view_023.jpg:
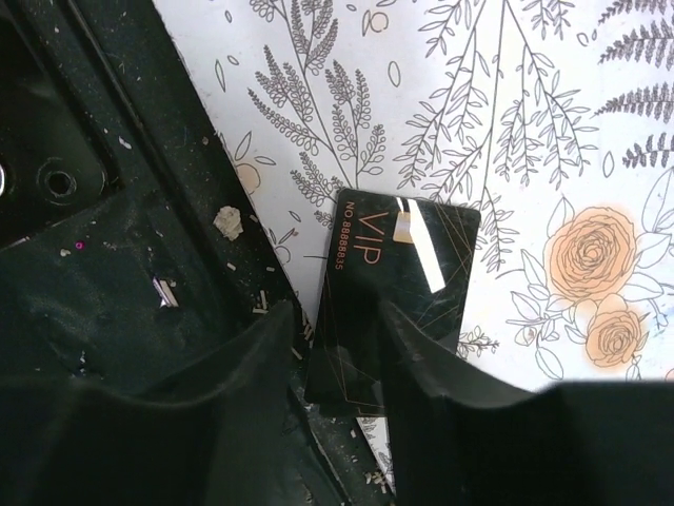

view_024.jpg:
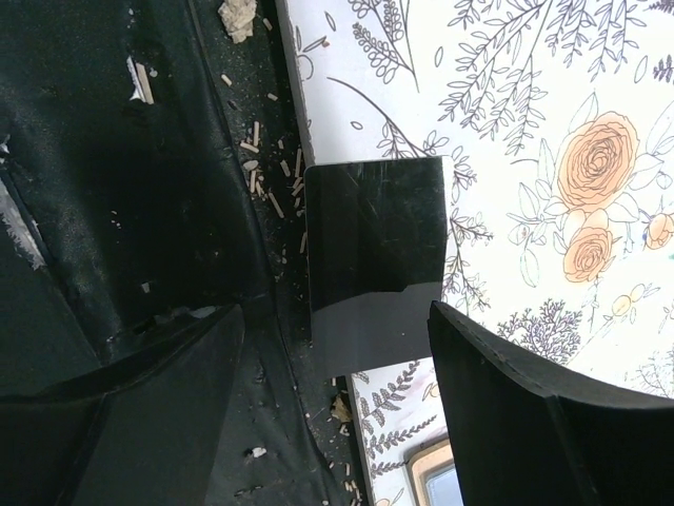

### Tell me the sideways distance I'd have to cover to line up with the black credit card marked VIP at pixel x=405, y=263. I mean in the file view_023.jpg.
right 0.027 m

